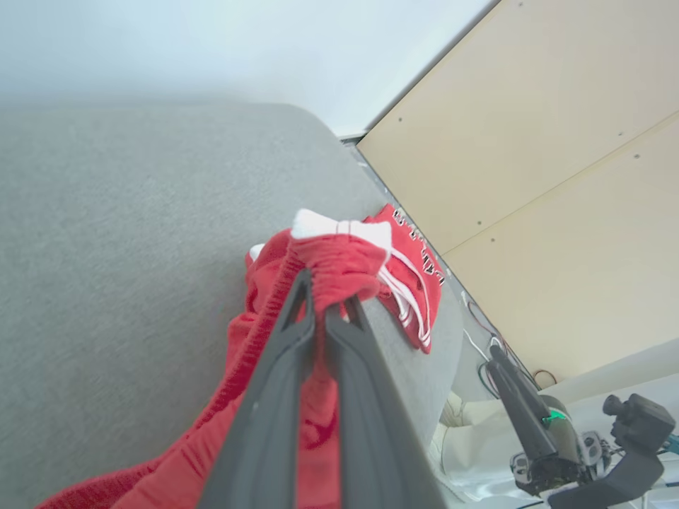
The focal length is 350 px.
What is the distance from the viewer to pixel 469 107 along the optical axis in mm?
1021

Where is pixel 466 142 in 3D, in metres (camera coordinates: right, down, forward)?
(0.376, -0.333, 1.054)

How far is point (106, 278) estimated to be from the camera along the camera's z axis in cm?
25.2

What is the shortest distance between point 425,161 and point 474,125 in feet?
0.564

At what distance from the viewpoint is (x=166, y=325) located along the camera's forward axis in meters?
0.260

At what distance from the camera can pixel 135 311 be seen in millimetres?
251

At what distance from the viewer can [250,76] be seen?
0.633 meters

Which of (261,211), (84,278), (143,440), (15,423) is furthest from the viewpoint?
(261,211)

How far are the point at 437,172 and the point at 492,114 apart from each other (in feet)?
0.705

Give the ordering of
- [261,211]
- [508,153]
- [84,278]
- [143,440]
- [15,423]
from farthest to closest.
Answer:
1. [508,153]
2. [261,211]
3. [84,278]
4. [143,440]
5. [15,423]

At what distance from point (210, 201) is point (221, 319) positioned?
128mm

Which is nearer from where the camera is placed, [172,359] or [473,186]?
[172,359]

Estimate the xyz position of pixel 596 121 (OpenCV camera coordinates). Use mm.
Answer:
(628, -325, 869)

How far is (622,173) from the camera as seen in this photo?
87.6 cm

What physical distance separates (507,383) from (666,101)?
0.877 metres

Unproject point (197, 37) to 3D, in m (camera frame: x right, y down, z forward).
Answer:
(-0.208, -0.319, 0.495)

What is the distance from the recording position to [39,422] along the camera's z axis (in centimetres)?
17.5

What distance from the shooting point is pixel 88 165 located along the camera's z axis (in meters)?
0.294

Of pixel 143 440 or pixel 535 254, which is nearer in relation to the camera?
pixel 143 440

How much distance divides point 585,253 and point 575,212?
0.120 m

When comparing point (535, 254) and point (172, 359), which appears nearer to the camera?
point (172, 359)

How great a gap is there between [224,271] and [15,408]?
18.9cm

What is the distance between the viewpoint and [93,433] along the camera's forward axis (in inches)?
7.44
